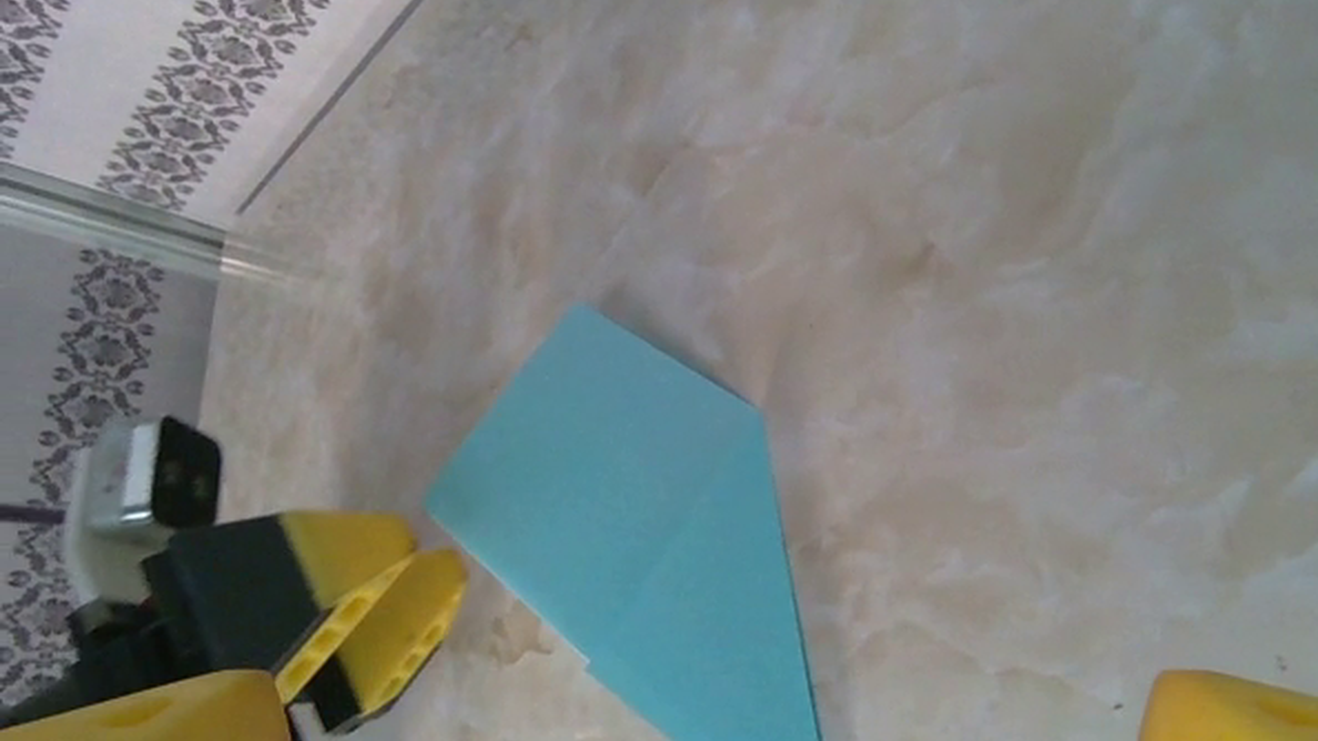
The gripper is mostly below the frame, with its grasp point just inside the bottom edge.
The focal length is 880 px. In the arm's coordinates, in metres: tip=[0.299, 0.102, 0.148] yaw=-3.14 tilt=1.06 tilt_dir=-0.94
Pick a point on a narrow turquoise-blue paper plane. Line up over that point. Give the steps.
Narrow turquoise-blue paper plane: at (609, 489)
Spot straight below the gripper: (1179, 698)
Gap right in the image ~ -0.165 m
Gap up in the image ~ 0.068 m
Image right, in the arm's axes = (cos(yaw), sin(yaw)) = (cos(-3.14), sin(-3.14)) = (-1.000, -0.002)
Image up, in the arm's axes = (-sin(yaw), cos(yaw)) = (0.002, -1.000)
Move = gap right * image right + gap up * image up = -0.165 * (-1.000, -0.002) + 0.068 * (0.002, -1.000) = (0.165, -0.068) m
Goal = tip + move = (0.299, 0.102) + (0.165, -0.068) = (0.464, 0.034) m
Length of the move = sqrt(0.165**2 + (-0.068)**2) = 0.178 m
Lined up to begin with (within 0.02 m)? 0.178 >= 0.02, so no
